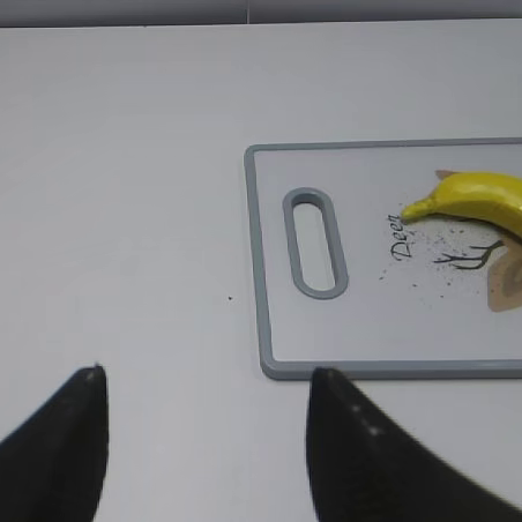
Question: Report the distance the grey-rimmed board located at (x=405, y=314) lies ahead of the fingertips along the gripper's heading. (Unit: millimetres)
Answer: Something like 255 millimetres.

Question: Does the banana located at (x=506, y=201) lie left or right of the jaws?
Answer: Should be right.

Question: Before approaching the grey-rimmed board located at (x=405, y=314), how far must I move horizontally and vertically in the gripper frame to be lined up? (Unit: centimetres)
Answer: Go 14.0 centimetres to the right and 10.1 centimetres down.

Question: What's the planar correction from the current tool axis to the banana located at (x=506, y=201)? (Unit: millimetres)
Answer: The in-plane displacement from the gripper axis to the banana located at (x=506, y=201) amounts to 222 millimetres to the right and 34 millimetres down.

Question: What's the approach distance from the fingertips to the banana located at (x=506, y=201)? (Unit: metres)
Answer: That'd be 0.306 metres.

